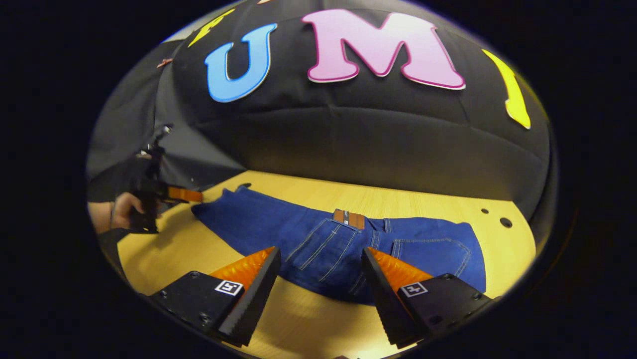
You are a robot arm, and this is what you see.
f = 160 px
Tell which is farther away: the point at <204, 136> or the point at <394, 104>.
The point at <204, 136>.
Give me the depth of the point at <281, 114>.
0.387 m.
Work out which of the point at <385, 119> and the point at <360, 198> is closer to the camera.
The point at <385, 119>.
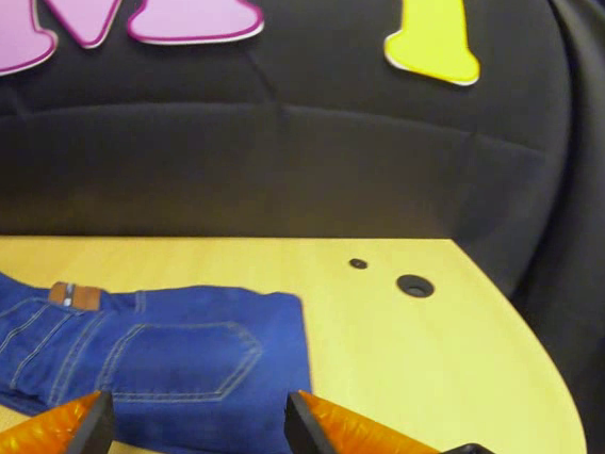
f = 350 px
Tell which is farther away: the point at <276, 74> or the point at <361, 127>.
The point at <361, 127>.
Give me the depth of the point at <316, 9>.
0.328 m.
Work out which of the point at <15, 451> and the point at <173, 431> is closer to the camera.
The point at <15, 451>.
